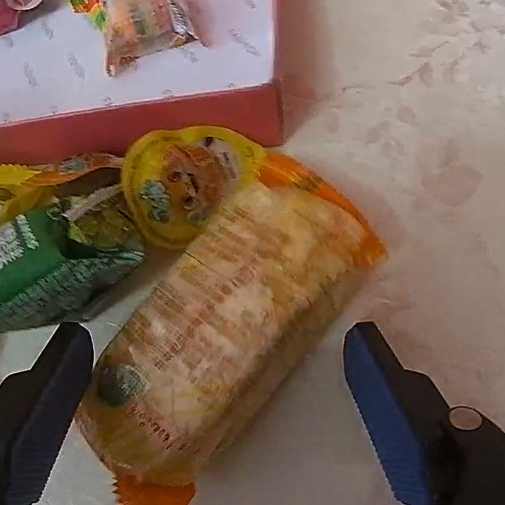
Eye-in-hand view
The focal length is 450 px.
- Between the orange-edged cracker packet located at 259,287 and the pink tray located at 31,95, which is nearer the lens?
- the orange-edged cracker packet
